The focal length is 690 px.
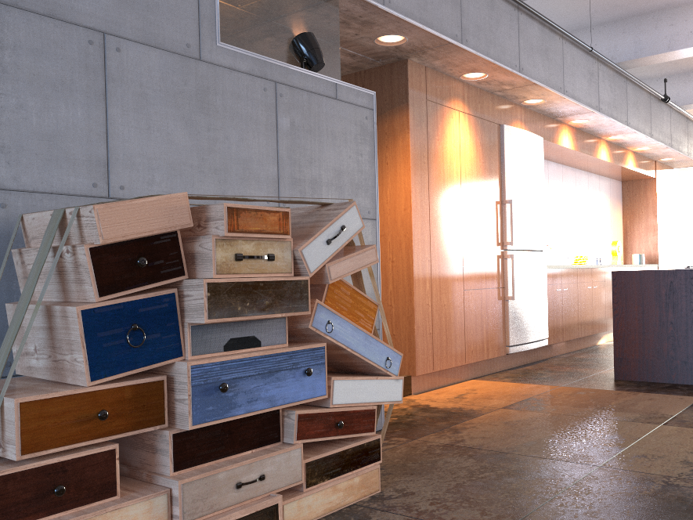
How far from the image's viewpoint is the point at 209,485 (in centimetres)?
236

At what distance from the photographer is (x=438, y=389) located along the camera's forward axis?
5.81 metres

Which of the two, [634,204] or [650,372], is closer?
[650,372]

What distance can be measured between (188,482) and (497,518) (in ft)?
4.02

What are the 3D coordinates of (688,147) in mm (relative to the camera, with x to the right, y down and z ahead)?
(5379, -1768, 10748)

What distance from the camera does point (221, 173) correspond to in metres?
3.45

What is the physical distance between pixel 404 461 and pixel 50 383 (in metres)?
1.94

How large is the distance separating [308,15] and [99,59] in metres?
1.56

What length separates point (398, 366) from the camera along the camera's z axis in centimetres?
328

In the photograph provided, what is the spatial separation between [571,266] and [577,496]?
555 centimetres

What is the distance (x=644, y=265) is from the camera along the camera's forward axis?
10.4m

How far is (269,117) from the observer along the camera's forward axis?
3714 mm

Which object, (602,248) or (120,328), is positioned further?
(602,248)

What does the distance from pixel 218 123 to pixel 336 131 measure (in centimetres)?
89

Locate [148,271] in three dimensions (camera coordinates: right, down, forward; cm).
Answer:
(-65, 4, 231)

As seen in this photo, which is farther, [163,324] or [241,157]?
[241,157]

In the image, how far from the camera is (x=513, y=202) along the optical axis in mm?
6891

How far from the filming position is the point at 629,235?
11.3 metres

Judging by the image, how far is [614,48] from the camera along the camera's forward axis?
27.3 ft

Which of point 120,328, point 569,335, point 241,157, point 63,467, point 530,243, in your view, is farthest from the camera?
point 569,335

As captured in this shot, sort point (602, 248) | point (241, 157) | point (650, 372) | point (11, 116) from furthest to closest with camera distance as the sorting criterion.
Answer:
point (602, 248) → point (650, 372) → point (241, 157) → point (11, 116)

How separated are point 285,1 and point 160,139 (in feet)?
4.34

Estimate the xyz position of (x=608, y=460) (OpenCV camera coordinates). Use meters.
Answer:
(1.33, 1.02, 3.44)
